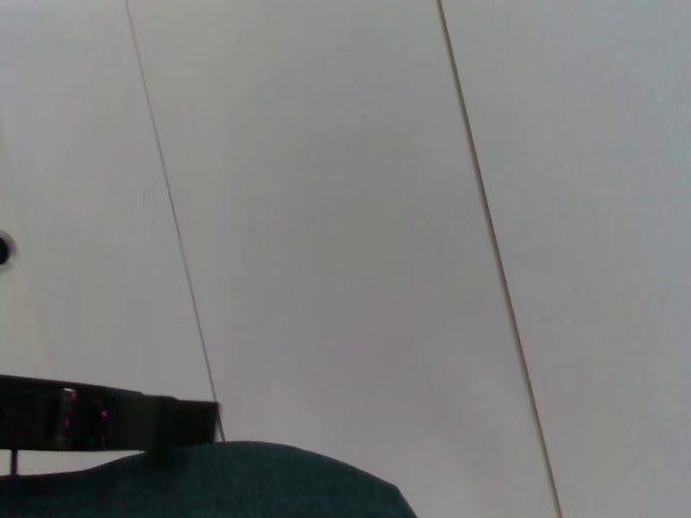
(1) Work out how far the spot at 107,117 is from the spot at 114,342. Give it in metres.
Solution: 0.262 metres.
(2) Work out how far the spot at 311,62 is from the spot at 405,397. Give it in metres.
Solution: 0.272 metres.
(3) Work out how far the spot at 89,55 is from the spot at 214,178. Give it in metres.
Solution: 0.248 metres.
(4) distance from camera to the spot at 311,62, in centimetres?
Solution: 51.7 centimetres.
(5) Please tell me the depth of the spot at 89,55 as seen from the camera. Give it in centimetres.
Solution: 72.9 centimetres.
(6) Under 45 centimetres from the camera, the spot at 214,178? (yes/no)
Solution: No.
